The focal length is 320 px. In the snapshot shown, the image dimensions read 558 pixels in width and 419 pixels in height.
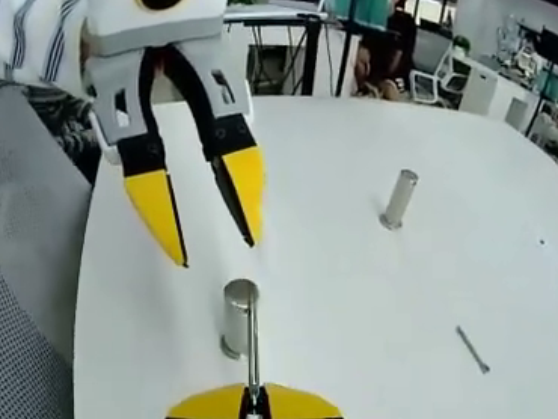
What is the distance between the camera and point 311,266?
0.276 meters

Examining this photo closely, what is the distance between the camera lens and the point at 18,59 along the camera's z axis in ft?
0.570

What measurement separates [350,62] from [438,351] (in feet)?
7.200

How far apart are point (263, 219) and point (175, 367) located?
17.1 centimetres

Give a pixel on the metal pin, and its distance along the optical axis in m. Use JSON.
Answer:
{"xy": [239, 317], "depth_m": 0.169}

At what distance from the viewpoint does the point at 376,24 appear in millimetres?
1589

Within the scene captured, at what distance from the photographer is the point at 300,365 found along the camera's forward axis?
0.660ft

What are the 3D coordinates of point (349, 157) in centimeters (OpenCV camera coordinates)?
(10.1, -7.5, 44.8)

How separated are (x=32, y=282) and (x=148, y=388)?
0.147 metres

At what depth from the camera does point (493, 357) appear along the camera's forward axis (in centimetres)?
21.5

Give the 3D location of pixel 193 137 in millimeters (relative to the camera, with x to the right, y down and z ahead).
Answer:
(-121, -106, 447)

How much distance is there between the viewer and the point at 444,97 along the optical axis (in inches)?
120.08

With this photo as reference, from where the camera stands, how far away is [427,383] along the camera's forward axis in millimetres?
196

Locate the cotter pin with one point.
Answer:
[252, 342]

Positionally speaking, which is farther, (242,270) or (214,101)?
(242,270)

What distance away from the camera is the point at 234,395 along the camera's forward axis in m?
0.093

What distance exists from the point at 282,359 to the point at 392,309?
0.105 metres

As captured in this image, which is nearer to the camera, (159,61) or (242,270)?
(159,61)

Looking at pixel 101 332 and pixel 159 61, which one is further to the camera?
pixel 101 332
